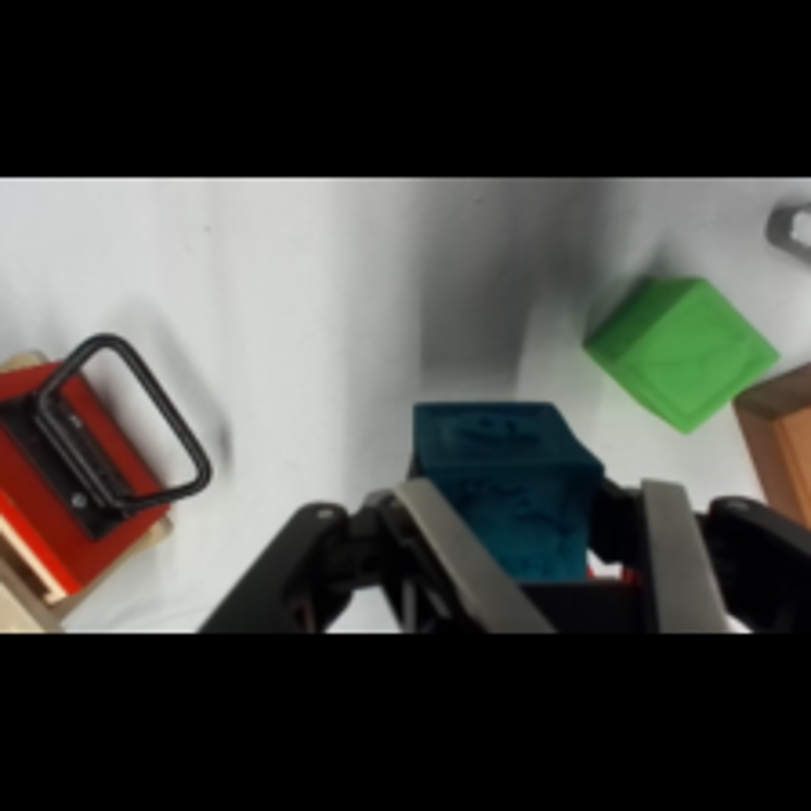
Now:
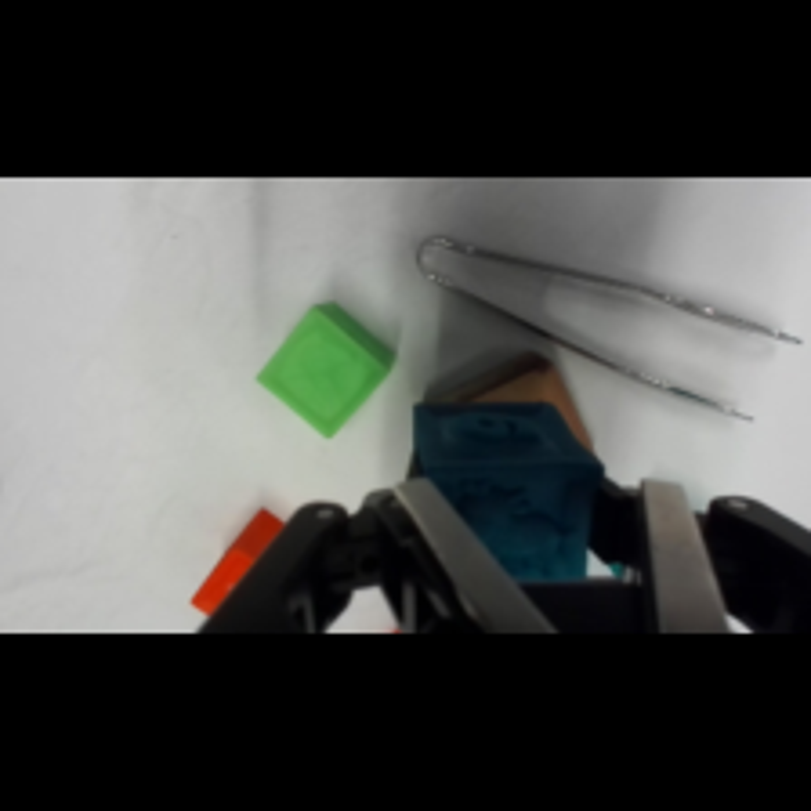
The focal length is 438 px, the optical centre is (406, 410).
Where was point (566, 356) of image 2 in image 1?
out of view
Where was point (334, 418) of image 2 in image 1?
[696, 412]
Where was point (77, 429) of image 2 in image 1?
[329, 417]
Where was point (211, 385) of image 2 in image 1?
[490, 371]
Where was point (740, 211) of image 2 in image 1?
out of view
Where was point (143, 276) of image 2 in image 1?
[432, 246]
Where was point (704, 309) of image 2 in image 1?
out of view
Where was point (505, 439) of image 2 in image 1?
on the gripper
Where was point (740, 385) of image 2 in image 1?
out of view
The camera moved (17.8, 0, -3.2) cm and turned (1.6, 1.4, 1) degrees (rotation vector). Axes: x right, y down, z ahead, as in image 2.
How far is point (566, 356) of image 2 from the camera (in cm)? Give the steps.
In image 1: out of view, so can't triangulate
Depth ≈ 28.3 cm
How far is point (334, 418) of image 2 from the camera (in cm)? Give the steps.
In image 1: (696, 412)
Lens distortion: small
With the camera's turn undone = (696, 412) rotated by (-1.6, -1.4, -1) degrees = (681, 419)
Disparity in x = 681 - 334 = 347 px
Pixels from centre = 681 - 406 = 275 px
Depth = (focal length × move right - pixels from centre × move ahead) / disparity = (438 × 17.8 - 275 × (-3.2)) / 347 = (7796.4 - (-880)) / 347 = 8676.4 / 347 = 25.0 cm
